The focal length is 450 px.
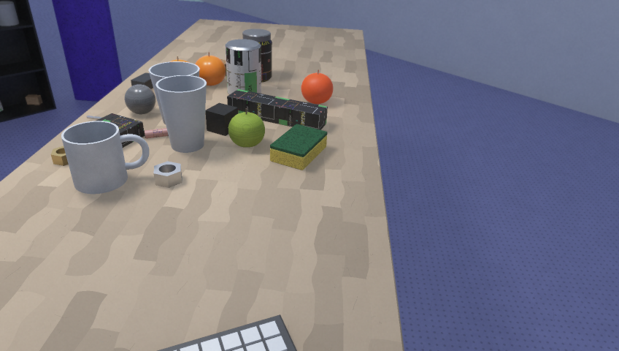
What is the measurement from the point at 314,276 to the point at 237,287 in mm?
89

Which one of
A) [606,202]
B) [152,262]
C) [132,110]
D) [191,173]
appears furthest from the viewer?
[606,202]

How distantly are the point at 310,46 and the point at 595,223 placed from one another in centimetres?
137.6

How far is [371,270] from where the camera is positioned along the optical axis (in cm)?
54.1

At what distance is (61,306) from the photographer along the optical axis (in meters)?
0.473

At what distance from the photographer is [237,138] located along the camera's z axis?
0.759 m

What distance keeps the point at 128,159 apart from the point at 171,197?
0.141m

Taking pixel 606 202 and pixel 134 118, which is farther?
pixel 606 202

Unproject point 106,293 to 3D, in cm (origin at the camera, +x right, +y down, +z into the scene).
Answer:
(-22.0, 12.8, 49.0)

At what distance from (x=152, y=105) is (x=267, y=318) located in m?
0.560

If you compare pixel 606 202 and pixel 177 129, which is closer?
pixel 177 129

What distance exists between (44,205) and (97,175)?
0.257 ft

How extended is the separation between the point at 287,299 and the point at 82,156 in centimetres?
34.8

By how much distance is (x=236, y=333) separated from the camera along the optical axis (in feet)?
1.424

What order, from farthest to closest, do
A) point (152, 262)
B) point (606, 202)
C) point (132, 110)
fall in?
point (606, 202) → point (132, 110) → point (152, 262)

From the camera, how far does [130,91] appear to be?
2.786ft

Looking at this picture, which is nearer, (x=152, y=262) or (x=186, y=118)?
(x=152, y=262)

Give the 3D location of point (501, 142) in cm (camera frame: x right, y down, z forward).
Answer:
(102.7, -17.3, 241.7)

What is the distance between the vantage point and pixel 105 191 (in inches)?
25.60

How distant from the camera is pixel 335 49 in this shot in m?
1.332

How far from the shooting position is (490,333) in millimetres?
1329

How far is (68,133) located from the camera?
64.3 centimetres

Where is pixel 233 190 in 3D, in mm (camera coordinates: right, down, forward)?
(-113, 22, 672)
